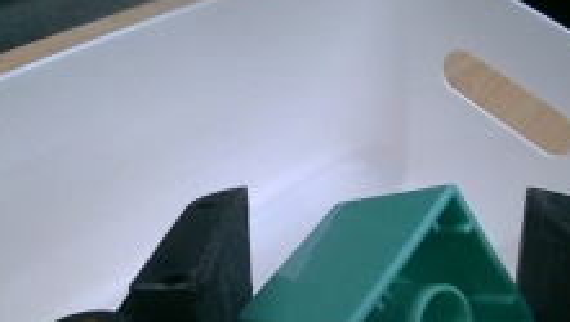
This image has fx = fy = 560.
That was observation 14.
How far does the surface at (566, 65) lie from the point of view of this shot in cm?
25.8 cm
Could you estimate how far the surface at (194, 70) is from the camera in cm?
24.7 cm
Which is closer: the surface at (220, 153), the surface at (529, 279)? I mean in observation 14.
The surface at (529, 279)
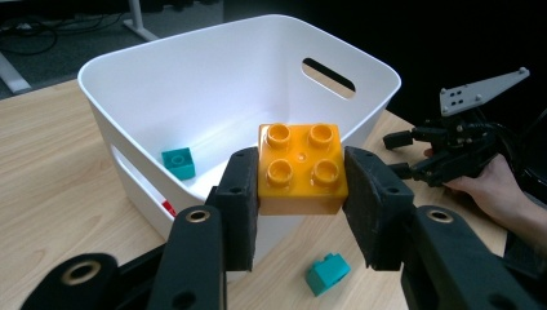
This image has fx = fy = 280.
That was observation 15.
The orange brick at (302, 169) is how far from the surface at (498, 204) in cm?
35.8 cm
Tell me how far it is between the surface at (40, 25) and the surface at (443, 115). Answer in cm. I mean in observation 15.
214.8 cm
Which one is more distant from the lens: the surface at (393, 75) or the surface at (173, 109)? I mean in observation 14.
The surface at (393, 75)
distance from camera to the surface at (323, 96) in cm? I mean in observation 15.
37.0 cm
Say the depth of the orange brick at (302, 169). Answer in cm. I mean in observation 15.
10.6 cm
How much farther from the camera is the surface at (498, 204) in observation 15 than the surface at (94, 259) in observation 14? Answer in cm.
7.4 cm
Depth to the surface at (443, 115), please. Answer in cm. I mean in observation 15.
32.1 cm
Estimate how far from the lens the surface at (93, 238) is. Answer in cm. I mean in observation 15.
26.7 cm
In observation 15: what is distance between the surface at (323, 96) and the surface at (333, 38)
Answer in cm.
7.3 cm
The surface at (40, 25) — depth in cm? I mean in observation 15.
162.1 cm
